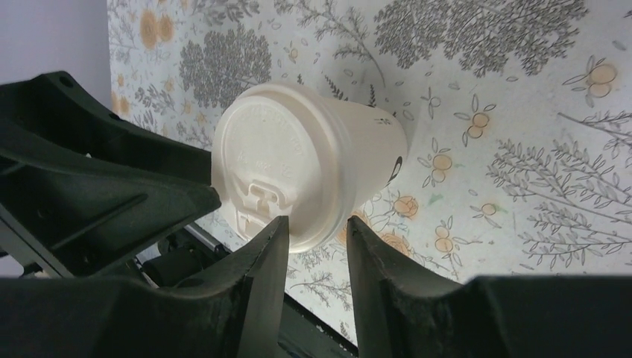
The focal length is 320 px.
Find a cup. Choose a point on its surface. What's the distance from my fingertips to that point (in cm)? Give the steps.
Where the fingertips would meet: at (317, 222), depth ~ 14.9 cm
Cup: at (310, 151), depth ~ 14.1 cm
Forward = object depth - fingertip depth = 14.1 - 14.9 = -0.8 cm
Right of the fingertips ~ -0.3 cm
Down from the fingertips ~ -3.2 cm
Total distance = sqrt(forward**2 + right**2 + down**2) = sqrt((-0.8)**2 + (-0.3)**2 + (-3.2)**2) = 3.3 cm
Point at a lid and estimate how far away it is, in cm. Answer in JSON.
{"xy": [275, 169], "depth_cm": 15.5}
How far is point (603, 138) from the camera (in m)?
0.17
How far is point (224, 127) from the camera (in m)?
0.17
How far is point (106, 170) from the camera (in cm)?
15.5
